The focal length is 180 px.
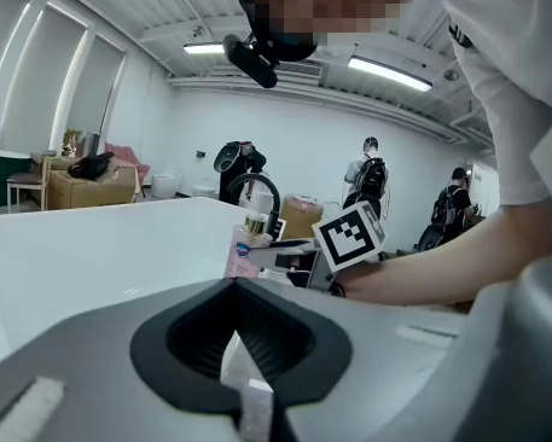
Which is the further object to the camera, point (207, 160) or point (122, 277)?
point (207, 160)

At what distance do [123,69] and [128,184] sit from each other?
2.401m

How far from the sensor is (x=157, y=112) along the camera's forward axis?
9.566 ft

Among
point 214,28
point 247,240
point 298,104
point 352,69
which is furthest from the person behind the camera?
point 298,104

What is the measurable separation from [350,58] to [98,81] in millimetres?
3786

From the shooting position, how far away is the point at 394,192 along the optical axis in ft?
11.519

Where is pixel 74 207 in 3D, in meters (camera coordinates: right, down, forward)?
(-1.683, -0.033, 0.963)

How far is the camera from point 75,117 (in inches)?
53.77

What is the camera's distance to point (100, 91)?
156.1 centimetres

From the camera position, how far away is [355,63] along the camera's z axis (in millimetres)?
1740

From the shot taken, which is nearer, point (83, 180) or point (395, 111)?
point (83, 180)

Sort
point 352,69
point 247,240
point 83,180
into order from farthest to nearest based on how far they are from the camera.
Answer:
point 352,69
point 83,180
point 247,240

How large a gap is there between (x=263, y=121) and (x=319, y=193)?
72.08 inches

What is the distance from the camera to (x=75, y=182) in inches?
36.15

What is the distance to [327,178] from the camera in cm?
348.7

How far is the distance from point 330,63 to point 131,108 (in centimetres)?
358.2

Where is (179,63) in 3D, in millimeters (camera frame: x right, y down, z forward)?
(-1935, -3325, 2565)

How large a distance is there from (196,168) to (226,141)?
2.937ft

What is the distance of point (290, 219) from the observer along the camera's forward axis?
2758 mm

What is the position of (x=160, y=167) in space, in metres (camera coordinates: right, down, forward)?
(-2.763, -1.237, 3.627)

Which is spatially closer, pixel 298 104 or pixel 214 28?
pixel 214 28

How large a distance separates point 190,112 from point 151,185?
189.1 cm

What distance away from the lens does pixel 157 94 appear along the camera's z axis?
269.8 cm
